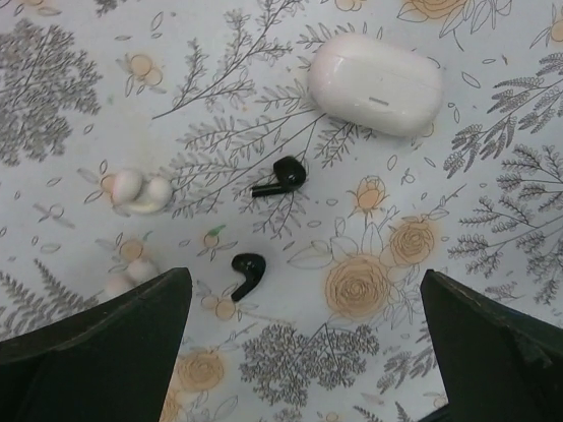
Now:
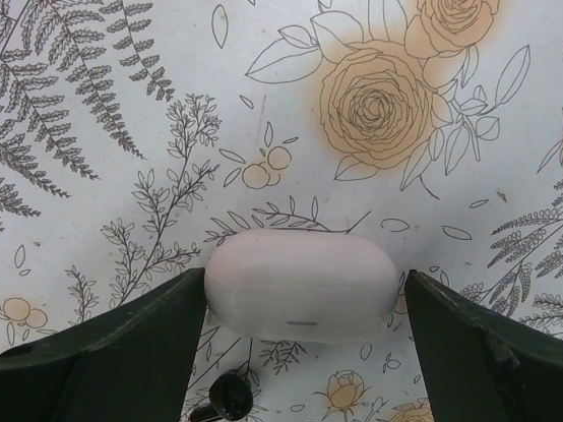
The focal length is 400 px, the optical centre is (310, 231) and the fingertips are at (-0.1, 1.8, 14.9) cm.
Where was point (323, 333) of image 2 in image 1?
[386, 117]
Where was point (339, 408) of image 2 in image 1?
[363, 209]
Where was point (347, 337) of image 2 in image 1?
[393, 133]
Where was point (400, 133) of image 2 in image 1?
out of view
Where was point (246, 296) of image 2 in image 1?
[346, 69]
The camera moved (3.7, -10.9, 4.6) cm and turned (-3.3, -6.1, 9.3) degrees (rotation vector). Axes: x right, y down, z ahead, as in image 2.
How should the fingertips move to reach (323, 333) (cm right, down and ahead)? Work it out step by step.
Match in image 1: (386, 117)
Lens distortion: small
Without the rotation = (386, 117) rotated by (3.3, 6.1, -9.3) degrees = (411, 74)
Shift in y = 74 - 333 = -259 px
Pixels from centre = 74 - 231 = -157 px
Depth = (focal length · move down - pixels from centre · move ahead) / shift = (400 · (-10.9) - (-157) · 4.6) / (-259) = (-4360 - (-722.2)) / (-259) = -3637.8 / (-259) = 14.0 cm
Right of the camera = (x - centre x) · depth / focal length = (323 - 310) · 14.0 / 400 = 0.5 cm
Down from the camera = (y - centre y) · depth / focal length = (333 - 231) · 14.0 / 400 = 3.6 cm
From the fingertips = (right, down, depth) - fingertips = (0.5, 3.6, 14.0) - (-0.1, 1.8, 14.9) = (0.6, 1.8, -0.9) cm
Would closing now pinch that exact spot? yes
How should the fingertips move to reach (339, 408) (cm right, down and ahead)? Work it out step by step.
Match in image 1: (363, 209)
Lens distortion: small
Without the rotation = (363, 209) rotated by (3.3, 6.1, -9.3) degrees = (401, 173)
Shift in y = 173 - 408 = -235 px
Pixels from centre = 173 - 231 = -58 px
Depth = (focal length · move down - pixels from centre · move ahead) / shift = (400 · (-10.9) - (-58) · 4.6) / (-235) = (-4360 - (-266.8)) / (-235) = -4093.2 / (-235) = 17.4 cm
Right of the camera = (x - centre x) · depth / focal length = (339 - 310) · 17.4 / 400 = 1.3 cm
Down from the camera = (y - centre y) · depth / focal length = (408 - 231) · 17.4 / 400 = 7.7 cm
From the fingertips = (right, down, depth) - fingertips = (1.3, 7.7, 17.4) - (-0.1, 1.8, 14.9) = (1.4, 5.9, 2.5) cm
Would closing now pinch that exact spot? no
